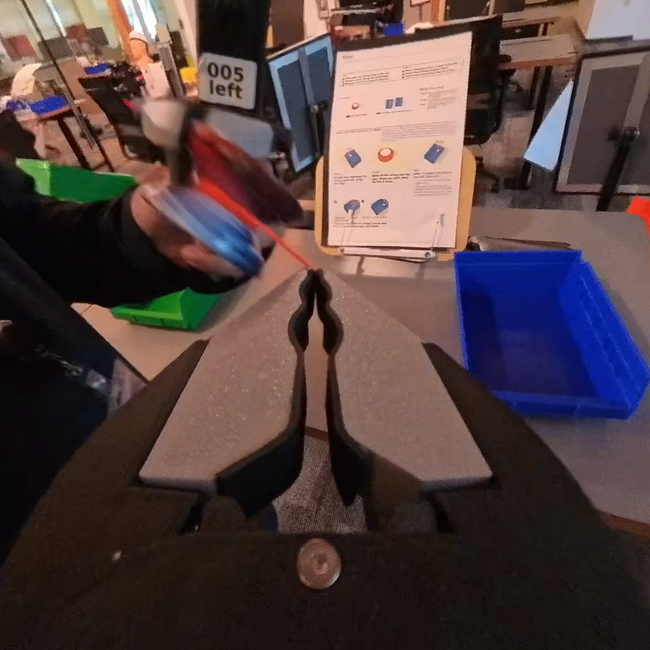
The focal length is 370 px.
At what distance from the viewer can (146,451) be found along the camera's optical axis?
6.9 cm

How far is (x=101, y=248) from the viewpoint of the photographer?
340mm

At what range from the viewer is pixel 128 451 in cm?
6.9

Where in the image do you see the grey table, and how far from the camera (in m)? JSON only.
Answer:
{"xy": [641, 464], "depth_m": 0.490}

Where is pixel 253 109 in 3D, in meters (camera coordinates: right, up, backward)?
(-0.052, 0.158, -0.263)

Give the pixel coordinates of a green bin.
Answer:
(161, 310)

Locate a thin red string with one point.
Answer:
(276, 238)

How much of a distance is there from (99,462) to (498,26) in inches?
99.73

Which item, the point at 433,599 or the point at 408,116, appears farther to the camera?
the point at 408,116

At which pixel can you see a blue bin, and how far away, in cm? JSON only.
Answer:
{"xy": [546, 334], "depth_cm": 66.1}

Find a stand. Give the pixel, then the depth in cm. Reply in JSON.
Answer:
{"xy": [325, 211], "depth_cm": 86.1}

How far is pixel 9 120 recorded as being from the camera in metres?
2.35

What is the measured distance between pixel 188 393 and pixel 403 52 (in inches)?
36.99

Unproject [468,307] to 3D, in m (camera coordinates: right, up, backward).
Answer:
(0.283, 0.038, -0.736)

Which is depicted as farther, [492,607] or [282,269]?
[282,269]

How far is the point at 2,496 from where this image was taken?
0.20 m

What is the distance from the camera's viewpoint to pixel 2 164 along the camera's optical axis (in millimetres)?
349

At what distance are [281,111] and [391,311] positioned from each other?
2.240 feet

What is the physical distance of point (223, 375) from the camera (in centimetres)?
8.5

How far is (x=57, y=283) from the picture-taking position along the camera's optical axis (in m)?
0.38

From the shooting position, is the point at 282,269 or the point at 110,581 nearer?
the point at 110,581

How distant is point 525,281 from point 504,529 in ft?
2.46

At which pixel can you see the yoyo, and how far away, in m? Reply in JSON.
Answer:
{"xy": [221, 235], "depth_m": 0.131}
